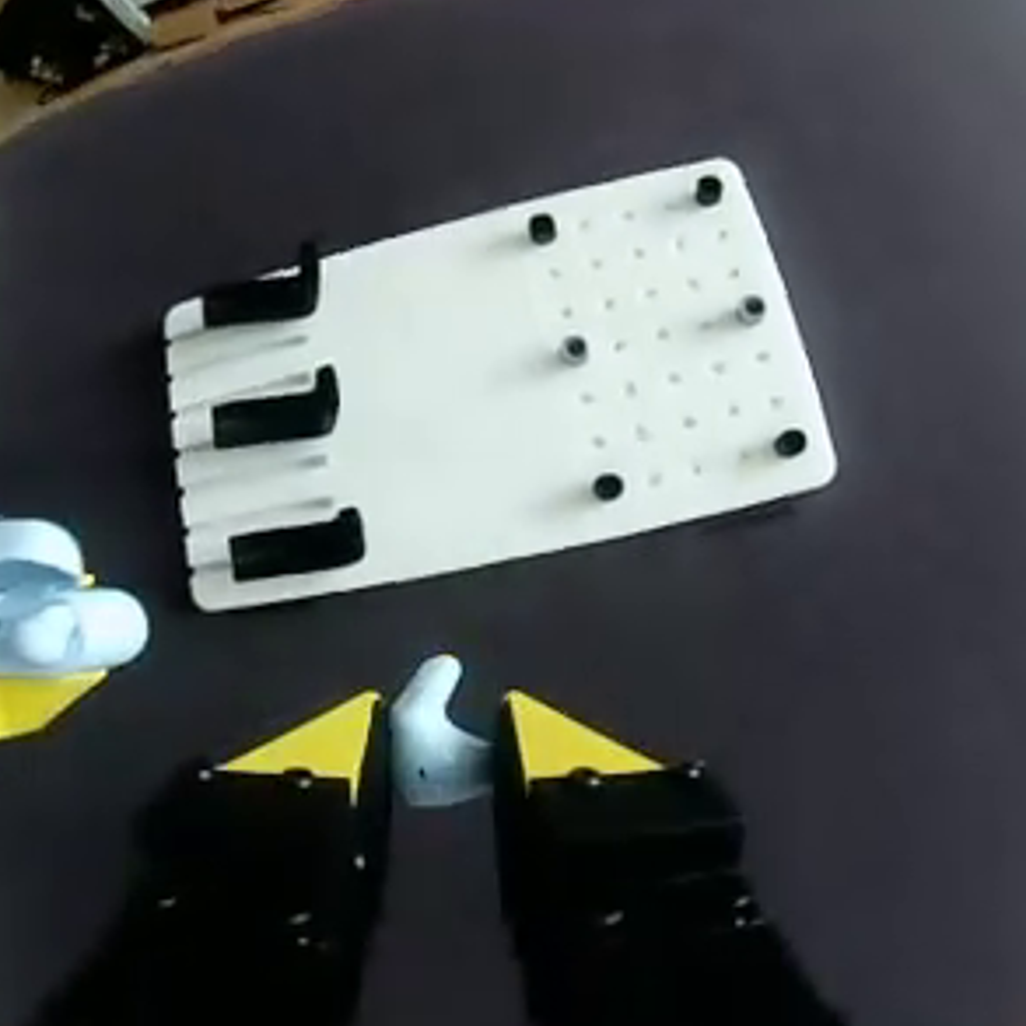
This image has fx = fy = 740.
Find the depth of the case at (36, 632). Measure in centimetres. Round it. ~16 centimetres
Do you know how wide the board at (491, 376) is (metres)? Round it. ~0.16 metres
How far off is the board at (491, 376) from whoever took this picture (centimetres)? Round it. ~32 centimetres
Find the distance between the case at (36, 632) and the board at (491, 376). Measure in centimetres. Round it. ~22 centimetres
